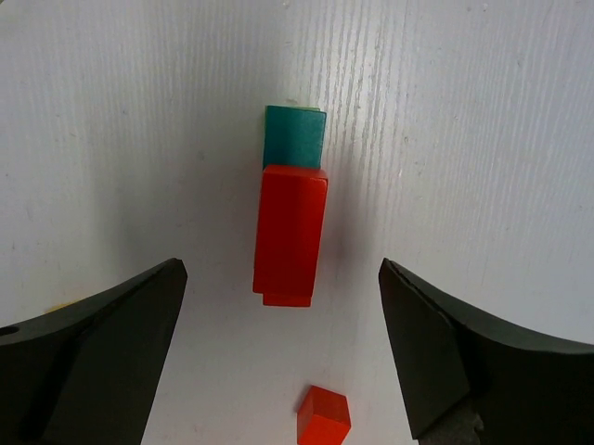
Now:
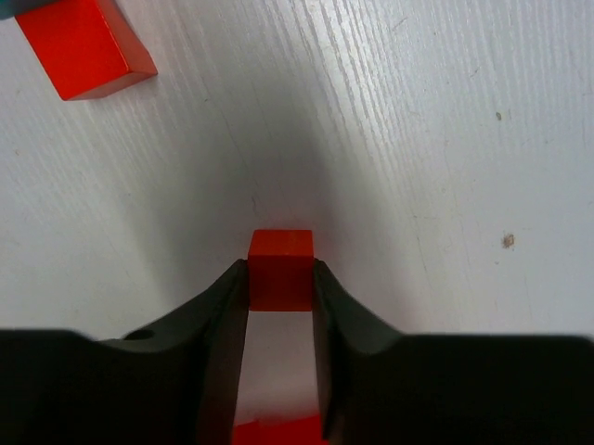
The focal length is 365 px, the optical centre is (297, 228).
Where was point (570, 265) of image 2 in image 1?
out of view
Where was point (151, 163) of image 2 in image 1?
[276, 330]
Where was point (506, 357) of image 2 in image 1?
on the gripper
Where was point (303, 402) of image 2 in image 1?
out of view
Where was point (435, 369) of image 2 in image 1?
on the gripper
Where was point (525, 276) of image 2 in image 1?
out of view
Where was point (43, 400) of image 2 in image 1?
on the gripper
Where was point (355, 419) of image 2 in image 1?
on the gripper
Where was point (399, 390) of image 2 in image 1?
on the gripper
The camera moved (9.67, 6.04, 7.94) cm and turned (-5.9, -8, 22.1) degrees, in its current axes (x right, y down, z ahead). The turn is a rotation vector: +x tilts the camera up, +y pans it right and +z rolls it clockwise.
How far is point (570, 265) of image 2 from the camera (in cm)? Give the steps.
In image 1: out of view, so can't triangulate
Depth ≈ 16.5 cm
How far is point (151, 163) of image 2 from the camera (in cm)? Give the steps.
In image 1: (276, 330)
Lens distortion: small
Without the rotation = (276, 330) rotated by (5.9, 8, -22.1) degrees = (358, 283)
Shift in x = 358 - 151 = 207 px
Pixels from centre = 358 - 297 = 61 px
Depth = (focal length × move right - pixels from centre × move ahead) / shift = (365 × 9.67 - 61 × 7.94) / 207 = (3529.55 - 484.34) / 207 = 3045.21 / 207 = 14.7 cm
